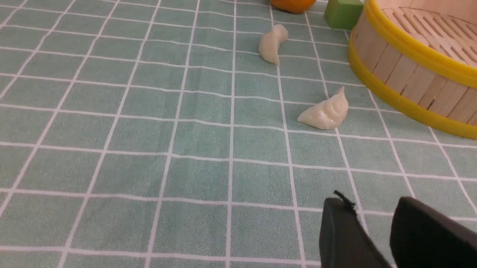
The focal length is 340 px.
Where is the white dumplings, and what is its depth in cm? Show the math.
Pixel: (272, 43)
Endpoints: (260, 38), (280, 45)
Size in pixels = sqrt((280 - 260)**2 + (45 - 38)**2) = 21 px
Real size ~ 2.3 cm
Depth = focal length * real size / size in pixels = 340 * 2.3 / 21 = 37.2 cm
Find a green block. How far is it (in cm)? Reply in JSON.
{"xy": [342, 13], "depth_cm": 42.4}
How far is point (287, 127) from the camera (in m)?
0.30
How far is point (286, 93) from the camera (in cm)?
33.0
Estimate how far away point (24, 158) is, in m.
0.24
